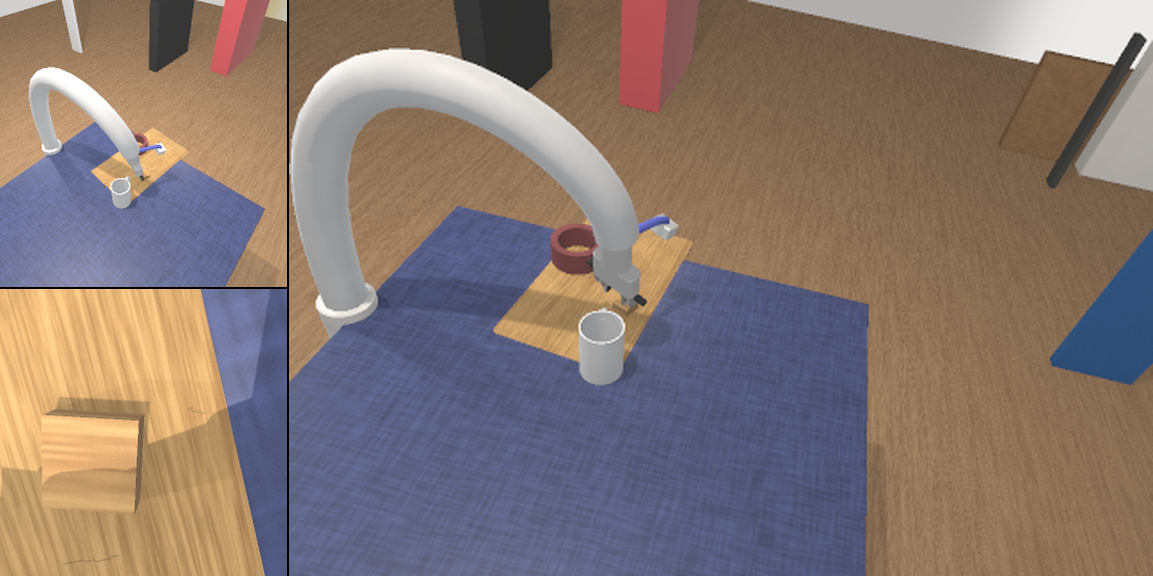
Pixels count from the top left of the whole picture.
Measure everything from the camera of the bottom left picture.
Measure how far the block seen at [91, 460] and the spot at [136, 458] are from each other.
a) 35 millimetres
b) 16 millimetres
b
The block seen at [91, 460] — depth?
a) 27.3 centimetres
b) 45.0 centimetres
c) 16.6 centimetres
c
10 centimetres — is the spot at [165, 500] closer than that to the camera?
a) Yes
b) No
b
